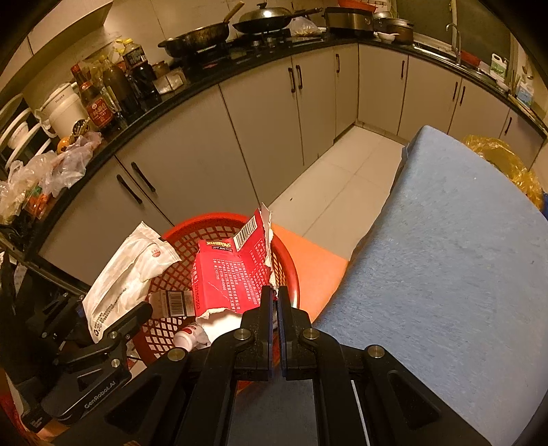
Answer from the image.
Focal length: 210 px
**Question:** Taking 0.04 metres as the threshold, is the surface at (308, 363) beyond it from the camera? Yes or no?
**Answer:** Yes

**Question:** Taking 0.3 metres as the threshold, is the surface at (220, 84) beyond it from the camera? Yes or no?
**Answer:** Yes

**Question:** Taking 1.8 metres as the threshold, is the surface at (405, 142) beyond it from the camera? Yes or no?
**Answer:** No

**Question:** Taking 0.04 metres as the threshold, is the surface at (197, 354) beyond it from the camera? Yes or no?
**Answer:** Yes

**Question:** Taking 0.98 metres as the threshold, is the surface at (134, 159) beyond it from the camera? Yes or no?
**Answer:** No

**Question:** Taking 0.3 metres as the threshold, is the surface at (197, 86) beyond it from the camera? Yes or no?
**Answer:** Yes

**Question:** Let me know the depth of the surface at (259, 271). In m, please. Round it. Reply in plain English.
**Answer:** 0.15 metres from the camera.

